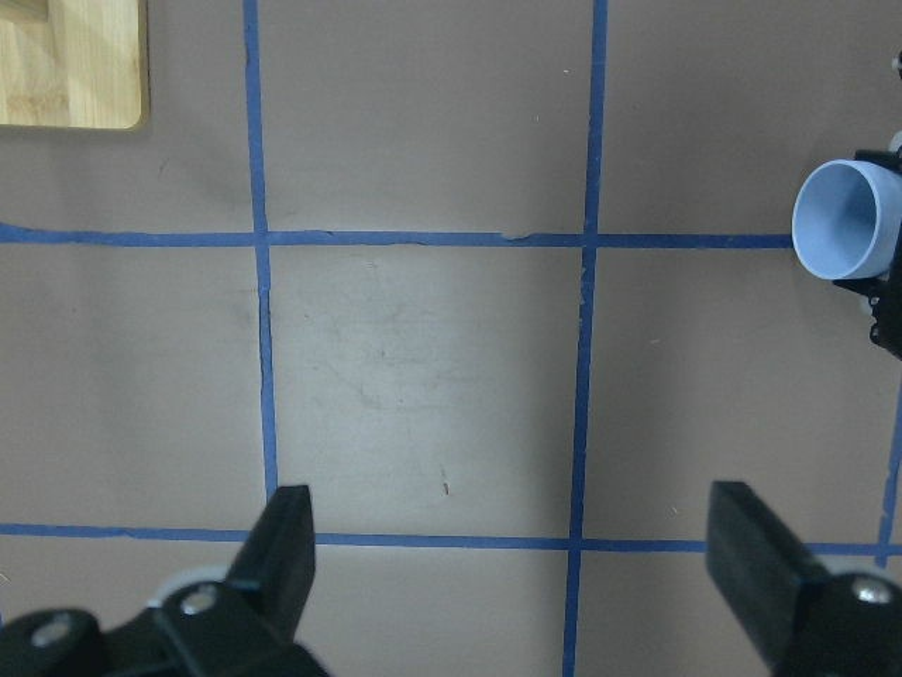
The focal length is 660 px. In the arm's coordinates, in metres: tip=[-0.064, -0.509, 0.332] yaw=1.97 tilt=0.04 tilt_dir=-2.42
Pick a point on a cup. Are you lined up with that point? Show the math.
Cup: pixel (847, 215)
Where the gripper would land: (494, 313)
Gap right in the image ≈ 0.237 m
Gap up in the image ≈ 0.068 m
Image right, in the arm's axes = (cos(yaw), sin(yaw)) = (cos(1.97), sin(1.97)) = (-0.389, 0.921)
Image up, in the arm's axes = (-sin(yaw), cos(yaw)) = (-0.921, -0.389)
Move = gap right × image right + gap up × image up = 0.237 × (-0.389, 0.921) + 0.068 × (-0.921, -0.389) = (-0.155, 0.192) m
New position = tip + move = (-0.064, -0.509) + (-0.155, 0.192) = (-0.219, -0.317) m
Distance to move = √((-0.155)² + 0.192²) = 0.247 m
Lined up (within 0.02 m)? 0.247 ≥ 0.02, so no
